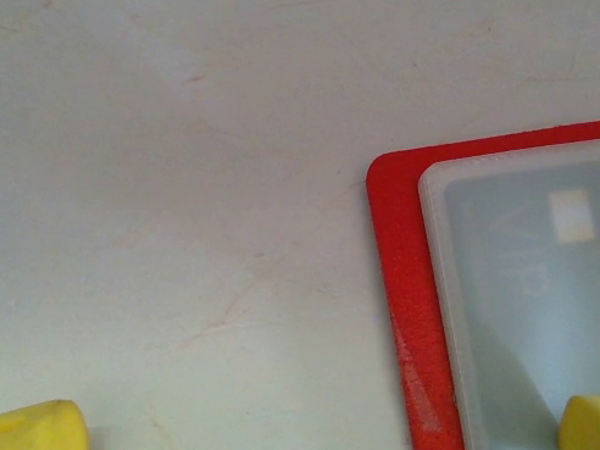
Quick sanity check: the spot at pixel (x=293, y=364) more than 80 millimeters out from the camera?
yep
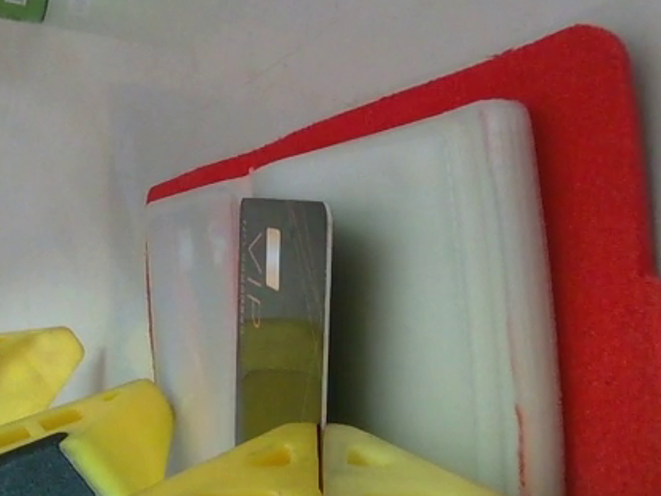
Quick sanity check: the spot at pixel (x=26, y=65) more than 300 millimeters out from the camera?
yep
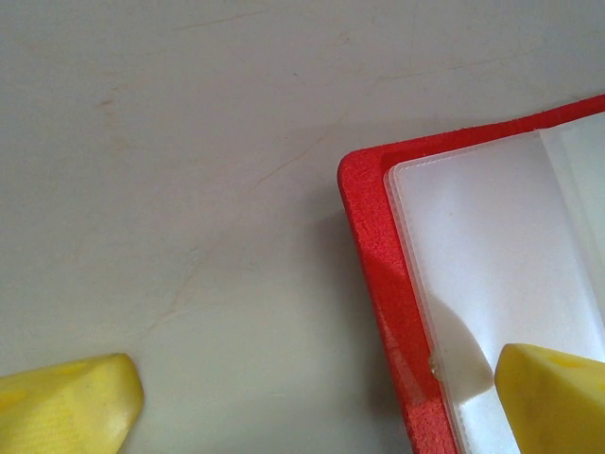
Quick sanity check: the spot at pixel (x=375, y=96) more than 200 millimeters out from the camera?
nope
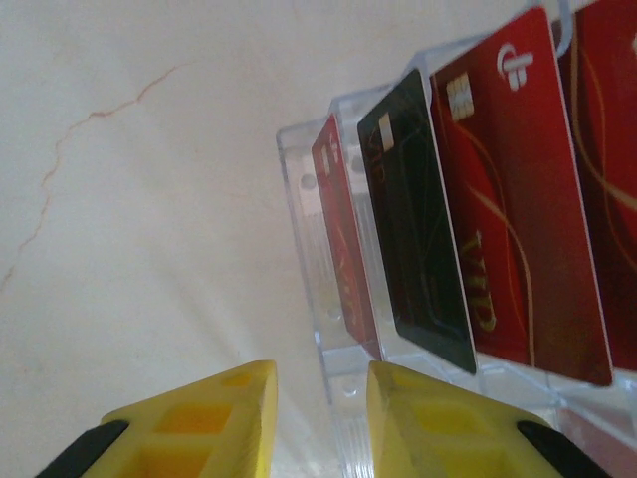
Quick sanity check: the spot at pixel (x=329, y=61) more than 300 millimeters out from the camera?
nope
